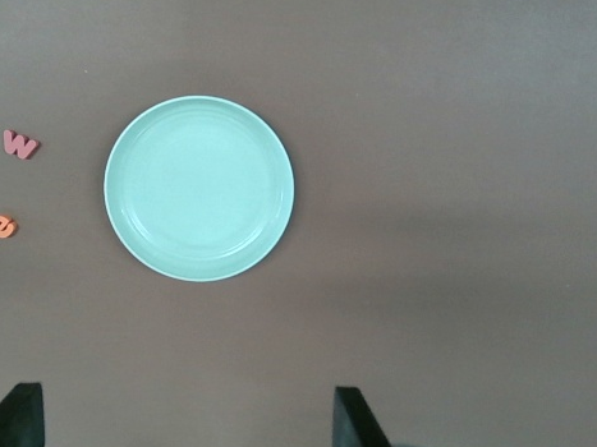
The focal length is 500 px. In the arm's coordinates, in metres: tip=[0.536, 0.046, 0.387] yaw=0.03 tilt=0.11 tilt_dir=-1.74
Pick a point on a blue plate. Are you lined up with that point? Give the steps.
Blue plate: at (198, 184)
Going straight down, the gripper lands at: (219, 194)
Error right in the picture ~ -0.022 m
Error up in the picture ~ 0.012 m
Picture right, in the arm's axes = (cos(yaw), sin(yaw)) = (cos(0.03), sin(0.03)) = (1.000, 0.030)
Picture up, in the arm's axes = (-sin(yaw), cos(yaw)) = (-0.030, 1.000)
Move = error right * picture right + error up * picture up = -0.022 * (1.000, 0.030) + 0.012 * (-0.030, 1.000) = (-0.022, 0.011) m
Target = tip + move = (0.536, 0.046) + (-0.022, 0.011) = (0.514, 0.057) m
Distance to move = sqrt((-0.022)**2 + 0.011**2) = 0.025 m
Lined up (within 0.02 m)? 0.025 >= 0.02, so no
